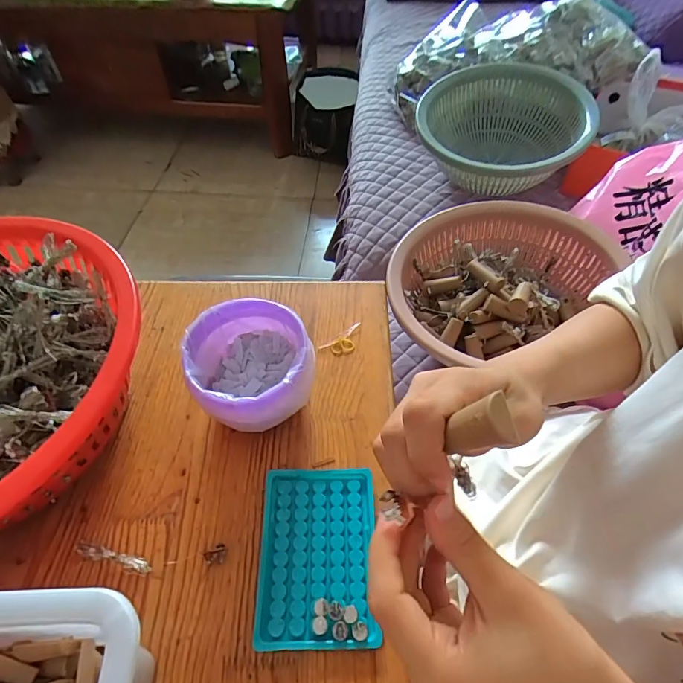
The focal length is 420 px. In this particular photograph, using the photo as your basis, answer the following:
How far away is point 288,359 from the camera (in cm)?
41.0

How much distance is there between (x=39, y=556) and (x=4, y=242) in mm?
304

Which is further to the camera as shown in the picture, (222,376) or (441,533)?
(222,376)

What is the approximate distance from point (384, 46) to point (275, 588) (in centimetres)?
132.5

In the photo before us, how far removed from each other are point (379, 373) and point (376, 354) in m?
0.023

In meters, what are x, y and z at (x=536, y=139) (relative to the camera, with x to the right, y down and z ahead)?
(0.353, -0.366, 0.764)

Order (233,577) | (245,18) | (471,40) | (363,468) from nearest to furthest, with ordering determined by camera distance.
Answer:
1. (233,577)
2. (363,468)
3. (471,40)
4. (245,18)

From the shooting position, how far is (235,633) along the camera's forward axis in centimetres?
32.1

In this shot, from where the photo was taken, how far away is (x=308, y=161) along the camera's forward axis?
63.93 inches

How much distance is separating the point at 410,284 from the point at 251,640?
1.451 ft

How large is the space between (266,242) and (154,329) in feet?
3.182

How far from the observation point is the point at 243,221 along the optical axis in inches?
56.57

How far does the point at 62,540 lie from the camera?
354mm

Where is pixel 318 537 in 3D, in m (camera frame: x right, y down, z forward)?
(-0.020, 0.165, 0.355)

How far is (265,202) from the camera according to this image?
150.2 cm

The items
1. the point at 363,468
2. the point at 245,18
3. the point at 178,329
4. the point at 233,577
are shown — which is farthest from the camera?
the point at 245,18

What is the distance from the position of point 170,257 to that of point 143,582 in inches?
46.28

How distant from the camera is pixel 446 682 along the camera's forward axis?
159 millimetres

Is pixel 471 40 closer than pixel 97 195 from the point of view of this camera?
Yes

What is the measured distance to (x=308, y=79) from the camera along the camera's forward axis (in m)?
1.557

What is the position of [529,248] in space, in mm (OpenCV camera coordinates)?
(266, -132, 597)

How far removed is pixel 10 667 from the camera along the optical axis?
258 millimetres

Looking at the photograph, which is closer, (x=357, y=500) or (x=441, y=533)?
(x=441, y=533)
